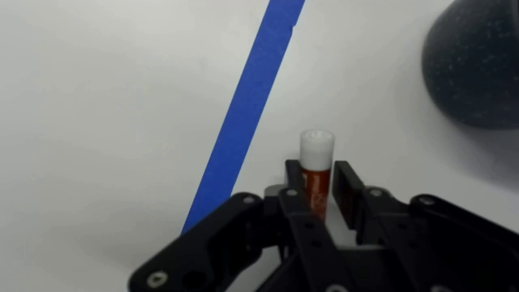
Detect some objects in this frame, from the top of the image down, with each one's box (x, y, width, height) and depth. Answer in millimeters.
- dark speckled cup: [422, 0, 97, 129], 152 mm
- blue tape strip: [182, 0, 123, 233], 211 mm

